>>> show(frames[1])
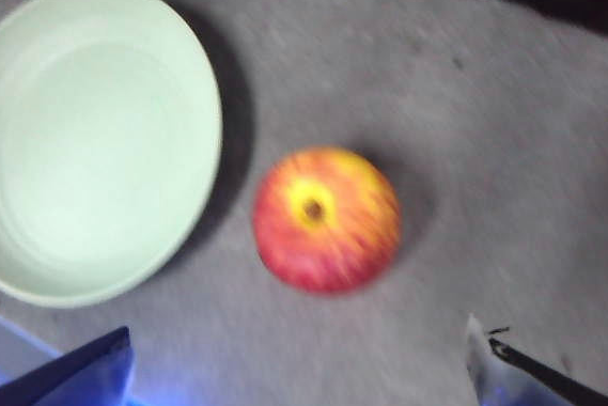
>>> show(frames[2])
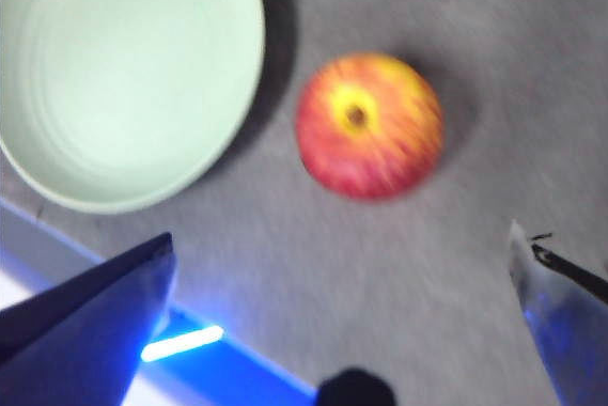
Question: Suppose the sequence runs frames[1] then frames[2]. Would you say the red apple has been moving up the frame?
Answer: yes

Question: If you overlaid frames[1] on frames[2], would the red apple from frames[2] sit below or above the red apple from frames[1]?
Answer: above

